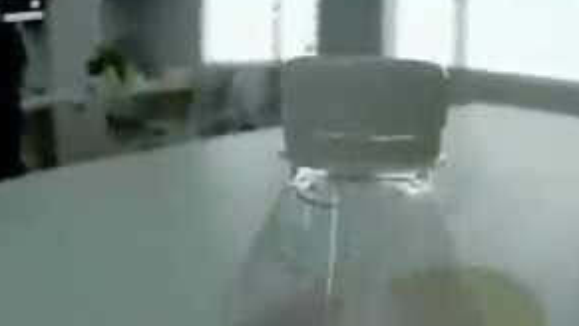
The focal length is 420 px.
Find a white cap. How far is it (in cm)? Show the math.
Pixel: (361, 114)
Endpoints: (283, 115), (446, 115)
Apparent size = 446 − 283 = 163 px
Physical size ≈ 3.0 cm
Distance from the camera = focal length × physical size ÷ apparent size = 420 × 3.0 ÷ 163 = 7.7 cm
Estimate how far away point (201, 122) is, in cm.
246.5
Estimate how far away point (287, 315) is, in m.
0.08
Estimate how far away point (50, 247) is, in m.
0.36
